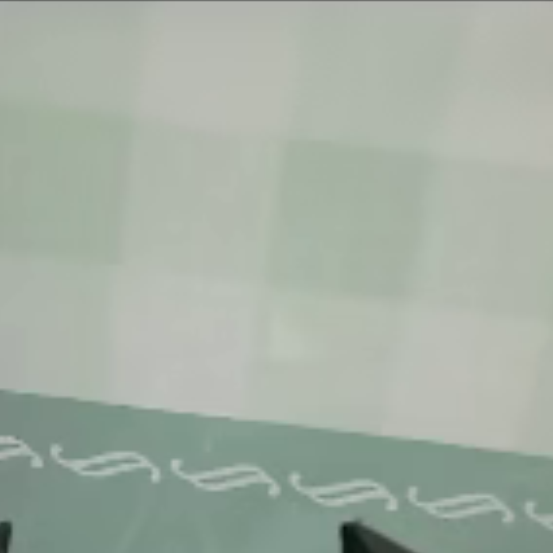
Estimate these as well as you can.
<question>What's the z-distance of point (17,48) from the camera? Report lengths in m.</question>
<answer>0.230 meters, roughly.</answer>
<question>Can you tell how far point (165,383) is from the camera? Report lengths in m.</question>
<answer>Its depth is about 0.253 meters.</answer>
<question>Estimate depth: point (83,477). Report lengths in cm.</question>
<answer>25.6 centimeters, roughly.</answer>
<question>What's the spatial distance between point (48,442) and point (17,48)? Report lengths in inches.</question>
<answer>~4.3 inches</answer>
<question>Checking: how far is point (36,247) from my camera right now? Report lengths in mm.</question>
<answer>That's 241 millimeters.</answer>
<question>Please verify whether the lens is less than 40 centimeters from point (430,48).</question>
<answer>yes</answer>
